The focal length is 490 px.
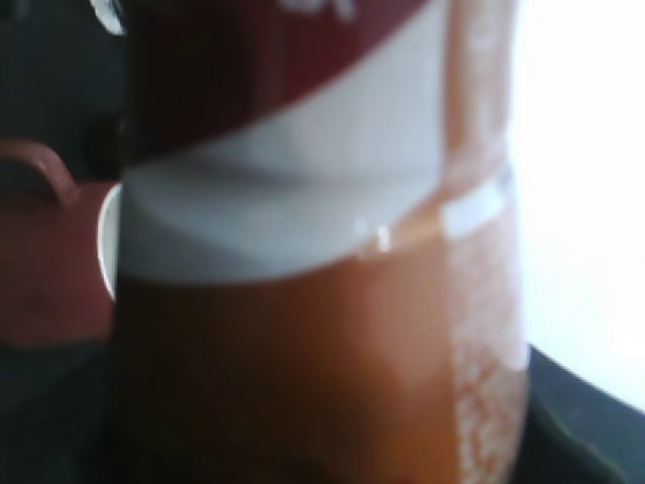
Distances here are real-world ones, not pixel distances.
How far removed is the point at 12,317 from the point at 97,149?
0.149 m

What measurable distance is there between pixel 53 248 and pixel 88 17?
0.217 metres

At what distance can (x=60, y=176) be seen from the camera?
0.791 ft

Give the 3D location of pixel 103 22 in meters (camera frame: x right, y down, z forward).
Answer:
(-0.171, -0.155, 0.386)

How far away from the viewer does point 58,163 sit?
0.793ft

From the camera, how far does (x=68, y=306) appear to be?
24.0cm

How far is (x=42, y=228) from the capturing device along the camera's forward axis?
0.239m

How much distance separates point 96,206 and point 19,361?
85 millimetres

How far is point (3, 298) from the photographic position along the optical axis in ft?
0.768

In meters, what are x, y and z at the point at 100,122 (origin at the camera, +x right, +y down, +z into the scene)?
(-0.161, -0.073, 0.358)

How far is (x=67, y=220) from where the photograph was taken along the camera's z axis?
239 mm

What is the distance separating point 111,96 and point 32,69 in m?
0.075

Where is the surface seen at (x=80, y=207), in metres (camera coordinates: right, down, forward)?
(-0.119, -0.008, 0.243)

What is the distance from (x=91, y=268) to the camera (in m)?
0.236

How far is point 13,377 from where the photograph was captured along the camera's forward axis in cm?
24.2

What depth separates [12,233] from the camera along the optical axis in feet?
0.780
